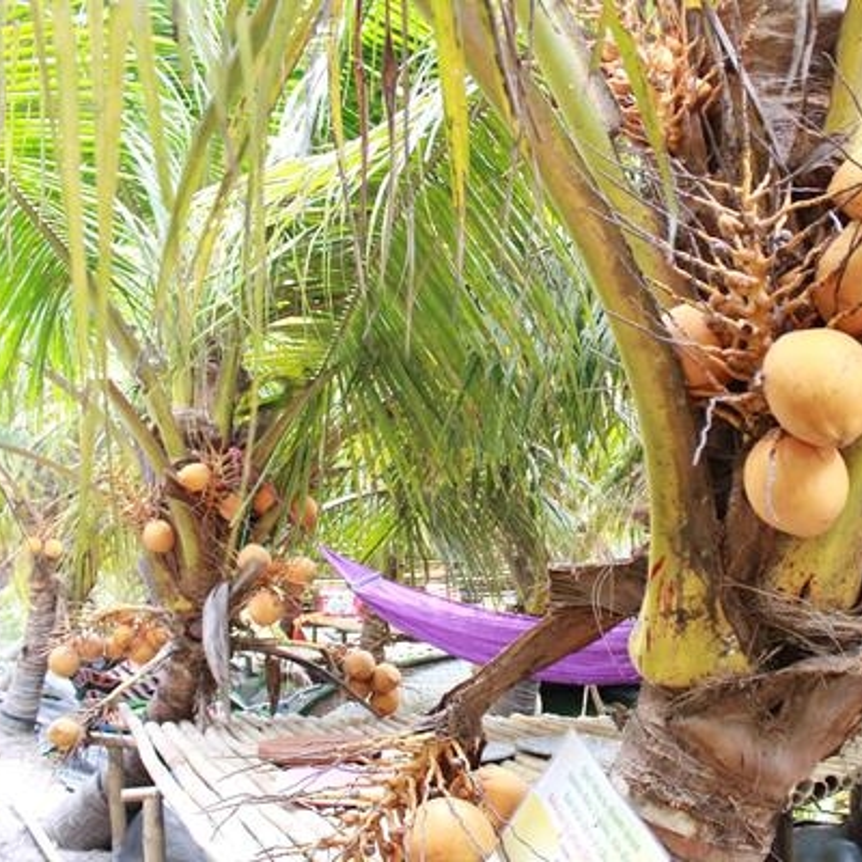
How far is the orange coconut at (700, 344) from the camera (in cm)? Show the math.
Edge pixels: (680, 303), (713, 395)
True size ≈ 9.0 cm
Apparent size = √((713 - 680)² + (395 - 303)²) = 98 px
Focal length ≈ 1170 px
Distance = focal length · true size / apparent size = 1170 · 9.0 / 98 = 107.4 cm
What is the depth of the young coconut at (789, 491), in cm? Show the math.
Edge pixels: (794, 437), (795, 537)
True size ≈ 8.7 cm
Apparent size = √((795 - 794)² + (537 - 437)²) = 100 px
Distance = focal length · true size / apparent size = 1170 · 8.7 / 100 = 101.8 cm
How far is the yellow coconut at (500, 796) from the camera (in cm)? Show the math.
Edge pixels: (473, 772), (518, 808)
True size ≈ 6.2 cm
Apparent size = √((518 - 473)² + (808 - 772)²) = 58 px
Distance = focal length · true size / apparent size = 1170 · 6.2 / 58 = 125.1 cm
